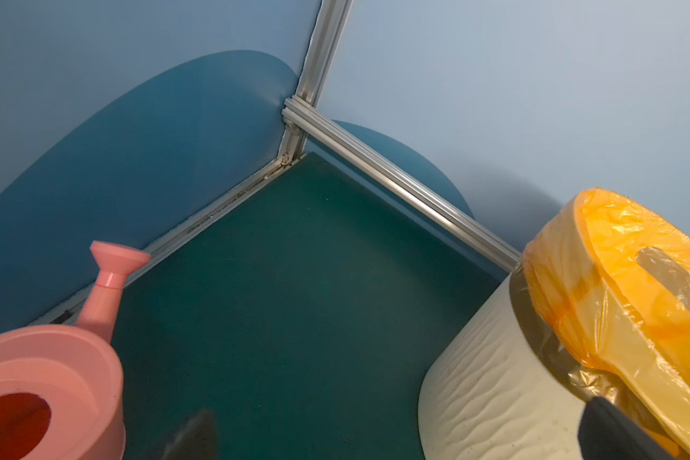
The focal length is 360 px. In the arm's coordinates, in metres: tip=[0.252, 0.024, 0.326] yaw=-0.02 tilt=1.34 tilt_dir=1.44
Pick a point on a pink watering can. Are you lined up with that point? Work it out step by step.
Pink watering can: at (13, 411)
Spot straight below the gripper: below the image
Offset right in the image ~ -0.149 m
Offset up in the image ~ 0.058 m
Image right, in the arm's axes = (cos(yaw), sin(yaw)) = (cos(-0.02), sin(-0.02)) = (1.000, -0.020)
Image up, in the arm's axes = (-sin(yaw), cos(yaw)) = (0.020, 1.000)
Move = offset right * image right + offset up * image up = -0.149 * (1.000, -0.020) + 0.058 * (0.020, 1.000) = (-0.148, 0.061) m
Target = tip + move = (0.252, 0.024) + (-0.148, 0.061) = (0.104, 0.085) m
Length of the move = sqrt((-0.148)**2 + 0.061**2) = 0.160 m
Lined up (within 0.02 m)? 0.160 >= 0.02, so no
